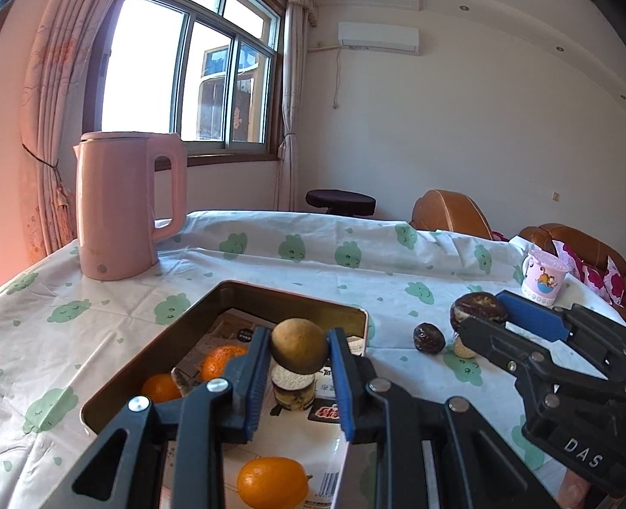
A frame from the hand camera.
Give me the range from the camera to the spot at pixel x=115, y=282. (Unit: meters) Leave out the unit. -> 0.300
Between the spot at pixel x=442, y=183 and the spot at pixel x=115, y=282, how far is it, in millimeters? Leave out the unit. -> 2601
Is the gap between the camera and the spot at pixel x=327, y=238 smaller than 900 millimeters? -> yes
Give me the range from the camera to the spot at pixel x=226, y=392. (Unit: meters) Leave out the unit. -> 0.072
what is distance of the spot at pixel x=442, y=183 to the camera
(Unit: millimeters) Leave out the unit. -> 2269
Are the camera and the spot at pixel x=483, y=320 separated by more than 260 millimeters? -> no
